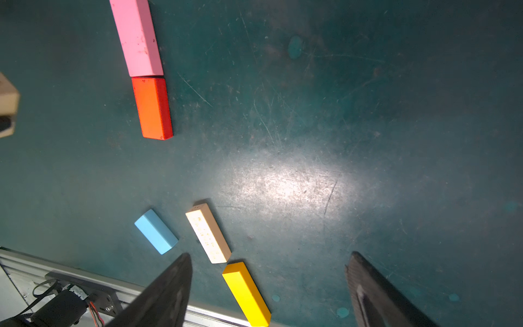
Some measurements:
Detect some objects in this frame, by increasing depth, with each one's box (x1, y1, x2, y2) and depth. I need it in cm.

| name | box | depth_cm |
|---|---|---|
| pink block | [110, 0, 163, 77] | 16.5 |
| orange block | [132, 77, 173, 140] | 18.8 |
| beige wooden block | [186, 203, 231, 264] | 22.3 |
| yellow block | [222, 262, 271, 327] | 24.1 |
| light blue block | [135, 209, 178, 255] | 25.6 |

